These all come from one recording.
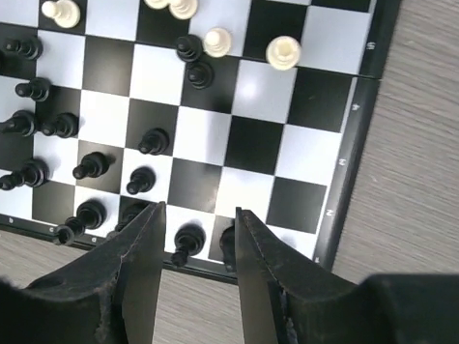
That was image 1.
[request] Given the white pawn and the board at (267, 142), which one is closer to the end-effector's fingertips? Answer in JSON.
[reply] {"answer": "board"}
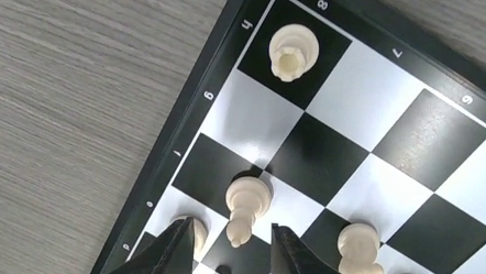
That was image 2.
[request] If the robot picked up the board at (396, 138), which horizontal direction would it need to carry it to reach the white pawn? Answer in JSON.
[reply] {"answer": "left"}
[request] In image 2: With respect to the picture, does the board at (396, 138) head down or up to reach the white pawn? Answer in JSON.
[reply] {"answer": "down"}
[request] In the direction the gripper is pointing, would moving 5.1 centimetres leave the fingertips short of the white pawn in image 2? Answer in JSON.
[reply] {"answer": false}
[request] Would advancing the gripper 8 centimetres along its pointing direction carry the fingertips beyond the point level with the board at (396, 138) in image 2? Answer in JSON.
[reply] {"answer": true}
